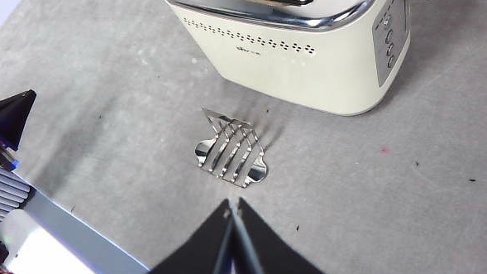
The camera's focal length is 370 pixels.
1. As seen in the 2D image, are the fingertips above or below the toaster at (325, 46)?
below
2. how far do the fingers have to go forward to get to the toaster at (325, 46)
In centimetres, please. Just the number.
24.2
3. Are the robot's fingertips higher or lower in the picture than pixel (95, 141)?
lower
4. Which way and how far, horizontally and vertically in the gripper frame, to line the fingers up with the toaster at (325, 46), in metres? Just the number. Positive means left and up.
-0.083, 0.025
